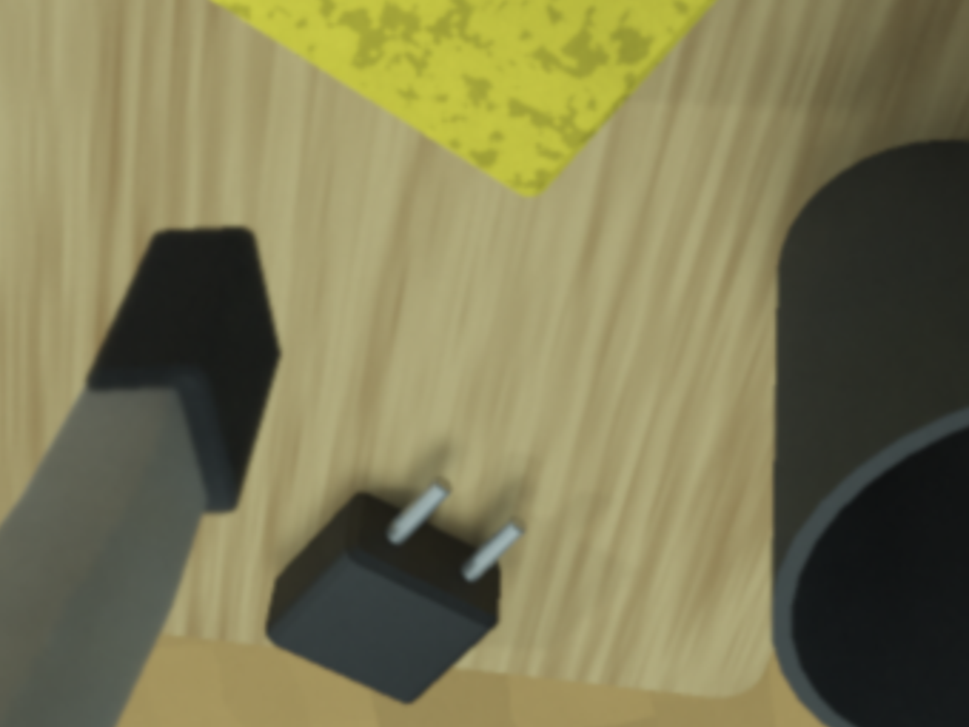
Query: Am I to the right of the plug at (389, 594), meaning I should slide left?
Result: yes
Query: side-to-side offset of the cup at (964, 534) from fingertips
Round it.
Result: 6 cm right
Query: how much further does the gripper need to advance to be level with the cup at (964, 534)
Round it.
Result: roughly 9 cm
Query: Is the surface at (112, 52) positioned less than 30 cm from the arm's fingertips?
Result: yes
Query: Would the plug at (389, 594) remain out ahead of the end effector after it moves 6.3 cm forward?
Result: yes
